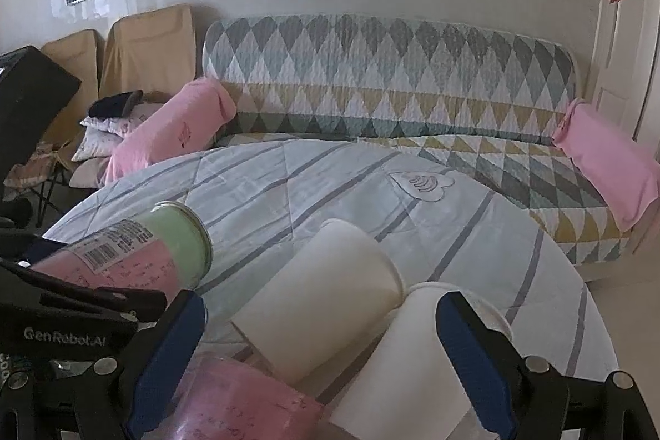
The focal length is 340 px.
<question>If the white cup located at <341, 283> were pushed sideways until it fit snugly against the pink cup located at <240, 426>, which way would it travel in the photo, left or right?
a) right b) left</question>
<answer>b</answer>
<question>Viewing this photo upside down, on which side of the pink cup located at <240, 426> does the white cup located at <341, 283> appear: left or right?
a) left b) right</question>
<answer>a</answer>
